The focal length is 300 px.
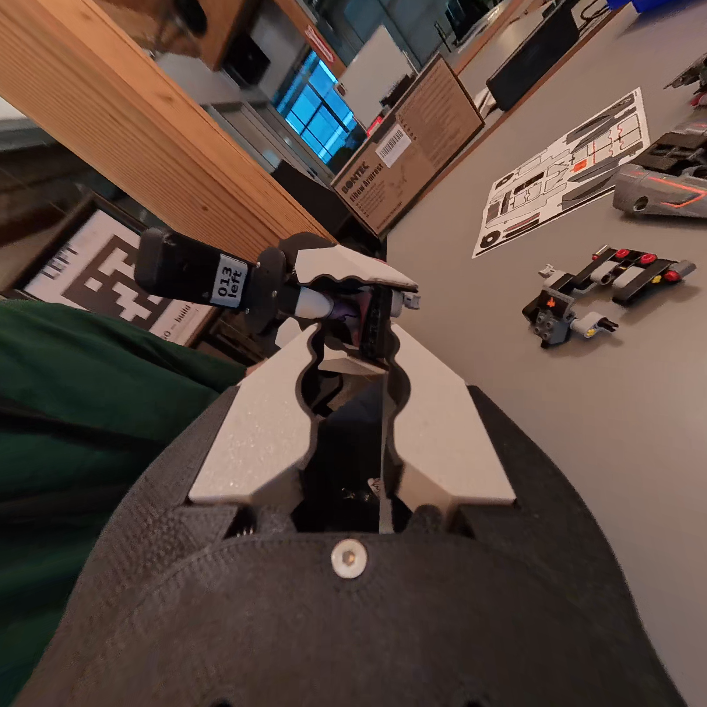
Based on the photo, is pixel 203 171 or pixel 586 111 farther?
pixel 203 171

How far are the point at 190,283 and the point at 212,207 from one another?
47.3cm

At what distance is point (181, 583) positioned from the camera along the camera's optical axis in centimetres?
4.6

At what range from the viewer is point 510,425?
8.0 centimetres

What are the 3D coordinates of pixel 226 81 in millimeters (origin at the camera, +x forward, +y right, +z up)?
(4274, -1828, 3913)

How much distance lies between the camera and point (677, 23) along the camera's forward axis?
30.8 centimetres

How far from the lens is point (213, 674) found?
0.125 feet

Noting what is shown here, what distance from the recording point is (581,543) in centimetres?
5.5

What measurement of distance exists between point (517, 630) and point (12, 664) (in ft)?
0.834

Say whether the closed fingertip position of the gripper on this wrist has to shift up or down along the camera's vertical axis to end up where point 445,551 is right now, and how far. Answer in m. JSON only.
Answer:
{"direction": "down", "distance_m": 0.048}

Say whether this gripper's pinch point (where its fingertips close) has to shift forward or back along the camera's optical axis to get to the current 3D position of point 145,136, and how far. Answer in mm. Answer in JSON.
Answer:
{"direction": "forward", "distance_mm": 366}

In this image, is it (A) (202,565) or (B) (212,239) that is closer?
(A) (202,565)

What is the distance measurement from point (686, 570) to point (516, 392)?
0.106 m

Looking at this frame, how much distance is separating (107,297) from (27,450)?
48.6 cm

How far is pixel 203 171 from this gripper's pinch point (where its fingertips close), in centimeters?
57.7

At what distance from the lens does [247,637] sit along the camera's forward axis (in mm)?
41

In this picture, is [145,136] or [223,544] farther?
[145,136]

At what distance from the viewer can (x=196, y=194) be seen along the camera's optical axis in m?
0.574

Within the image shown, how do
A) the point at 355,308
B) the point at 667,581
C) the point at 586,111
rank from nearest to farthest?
the point at 667,581
the point at 355,308
the point at 586,111

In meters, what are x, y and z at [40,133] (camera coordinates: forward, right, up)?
(1.939, -2.047, 1.436)

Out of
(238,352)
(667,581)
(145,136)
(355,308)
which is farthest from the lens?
(238,352)

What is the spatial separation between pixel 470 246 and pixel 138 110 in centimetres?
58.8

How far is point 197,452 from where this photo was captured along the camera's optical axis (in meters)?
0.071

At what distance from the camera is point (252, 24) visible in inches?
176.93

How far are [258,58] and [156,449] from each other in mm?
6644

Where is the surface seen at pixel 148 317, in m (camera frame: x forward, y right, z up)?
(0.616, -0.425, 0.074)

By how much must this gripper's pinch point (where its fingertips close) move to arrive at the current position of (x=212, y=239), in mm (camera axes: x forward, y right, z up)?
(476, -299, 227)
